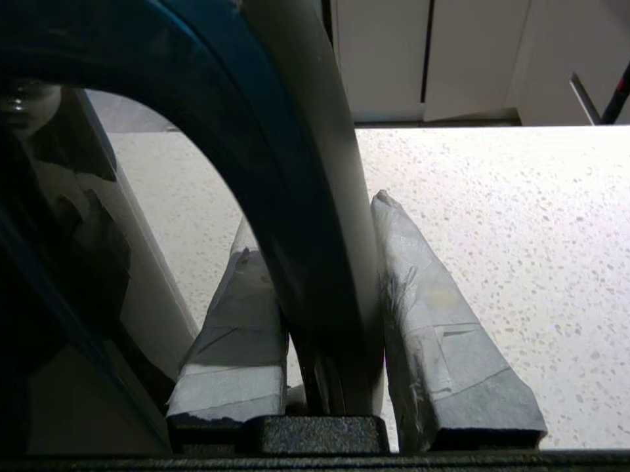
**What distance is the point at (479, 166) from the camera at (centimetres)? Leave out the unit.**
39

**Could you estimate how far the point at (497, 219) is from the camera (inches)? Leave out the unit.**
13

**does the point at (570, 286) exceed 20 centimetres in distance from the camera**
Yep

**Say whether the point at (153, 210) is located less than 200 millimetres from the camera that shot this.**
Nope

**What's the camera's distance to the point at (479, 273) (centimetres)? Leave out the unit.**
31

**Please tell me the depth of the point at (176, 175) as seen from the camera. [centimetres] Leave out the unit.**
42

